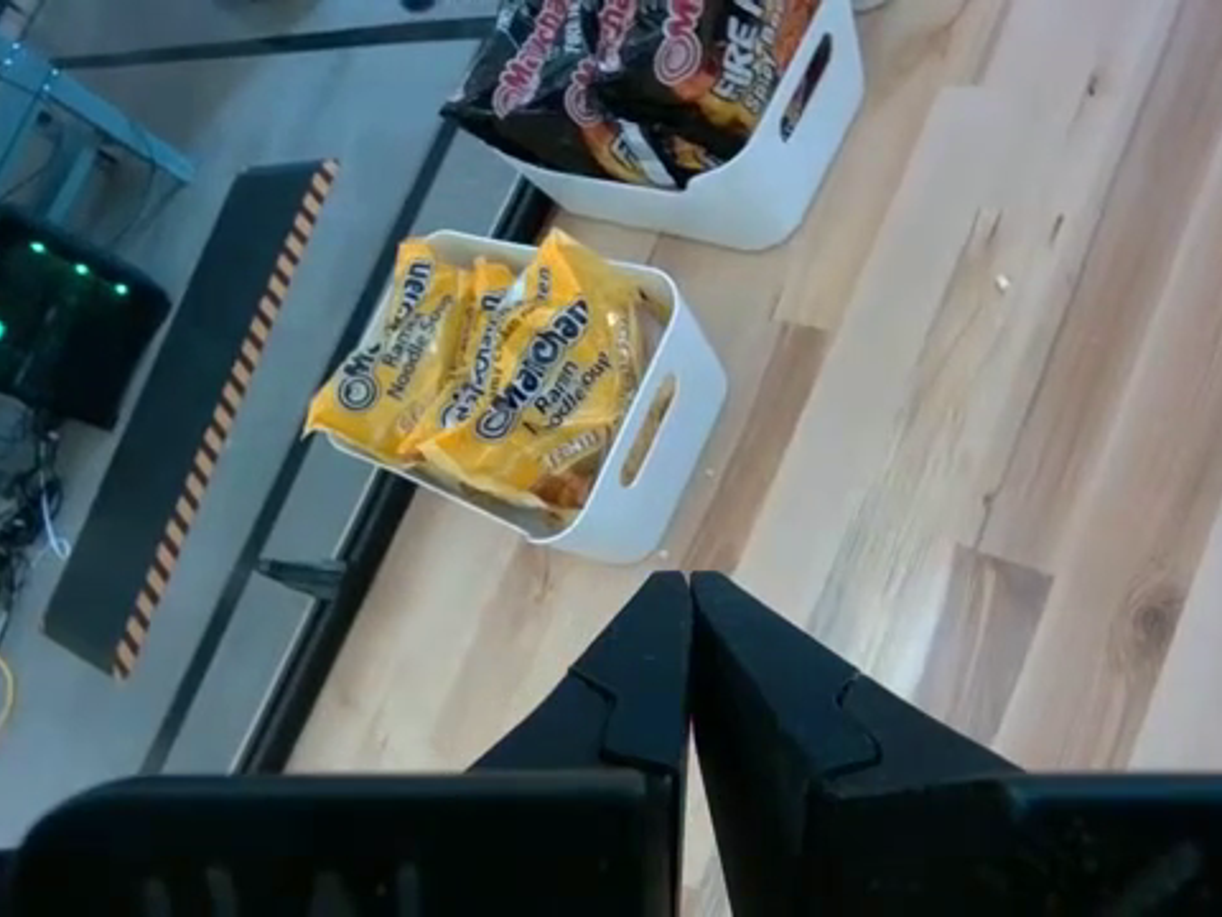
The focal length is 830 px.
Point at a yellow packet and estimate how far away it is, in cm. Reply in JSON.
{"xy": [380, 390], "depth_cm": 44.3}
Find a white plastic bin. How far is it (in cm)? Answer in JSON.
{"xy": [612, 533], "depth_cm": 38.5}
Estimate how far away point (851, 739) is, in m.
0.063
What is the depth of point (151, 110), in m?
2.922
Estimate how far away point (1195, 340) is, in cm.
33.2
